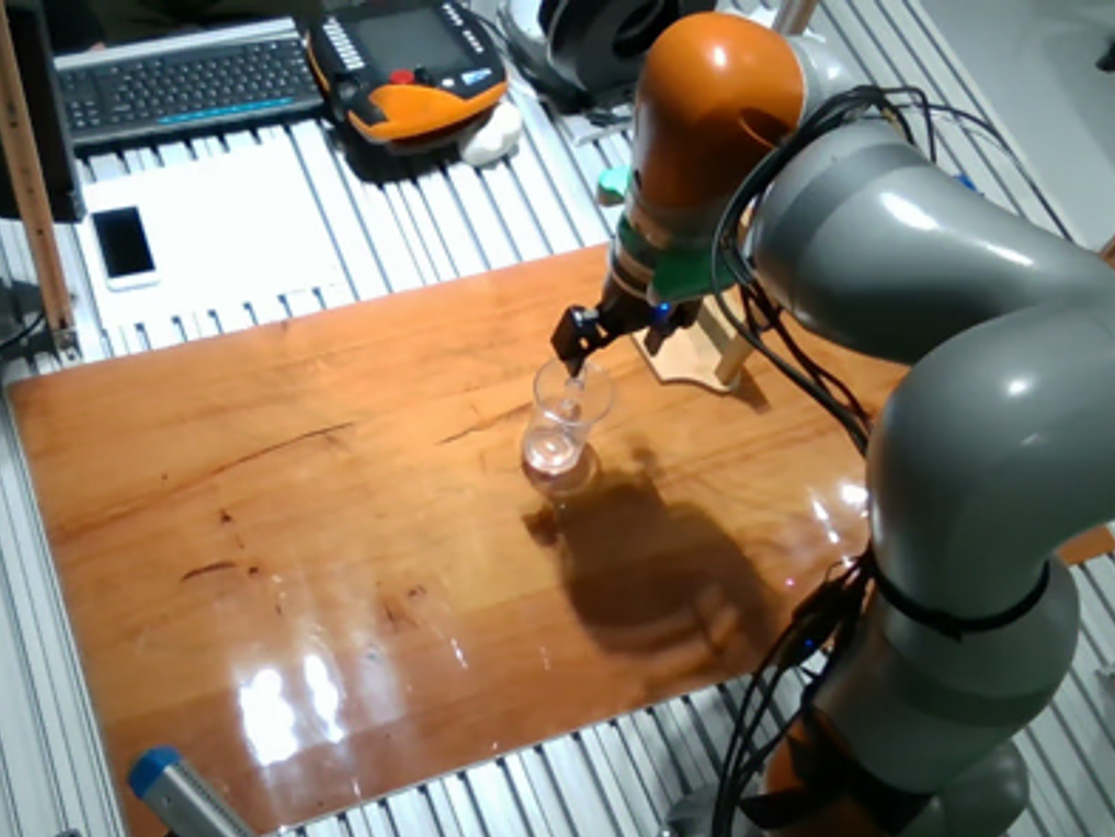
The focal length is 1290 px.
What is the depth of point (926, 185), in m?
0.832
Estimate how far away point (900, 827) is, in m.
0.925
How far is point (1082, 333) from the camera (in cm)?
72.5
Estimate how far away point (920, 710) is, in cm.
87.4
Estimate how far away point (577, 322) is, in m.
1.237
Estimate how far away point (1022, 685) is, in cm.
83.7
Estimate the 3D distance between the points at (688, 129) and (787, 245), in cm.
15.3
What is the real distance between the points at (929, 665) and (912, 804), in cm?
12.4
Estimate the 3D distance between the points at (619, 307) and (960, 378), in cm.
52.6
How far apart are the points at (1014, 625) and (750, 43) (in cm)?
46.4
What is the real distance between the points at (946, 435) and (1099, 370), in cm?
8.9
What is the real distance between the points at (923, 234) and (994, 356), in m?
0.131
